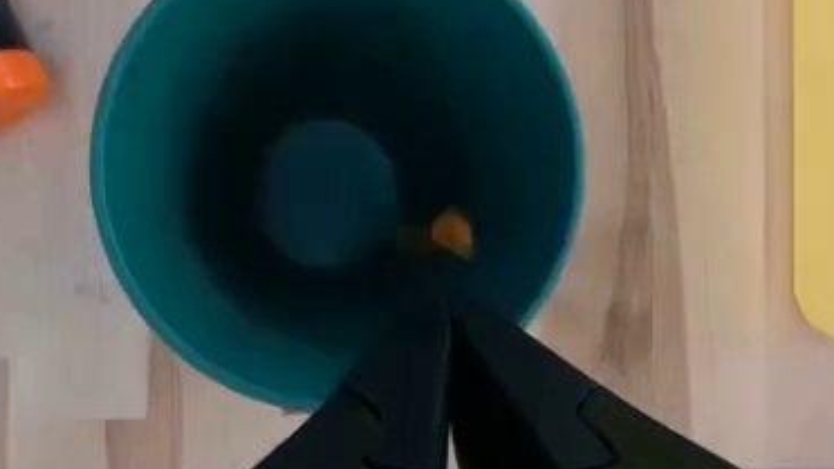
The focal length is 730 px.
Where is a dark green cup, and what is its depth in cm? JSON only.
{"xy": [335, 102], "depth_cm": 22.8}
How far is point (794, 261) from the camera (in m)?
0.269
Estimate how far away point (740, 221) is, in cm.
26.7
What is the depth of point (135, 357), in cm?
23.7
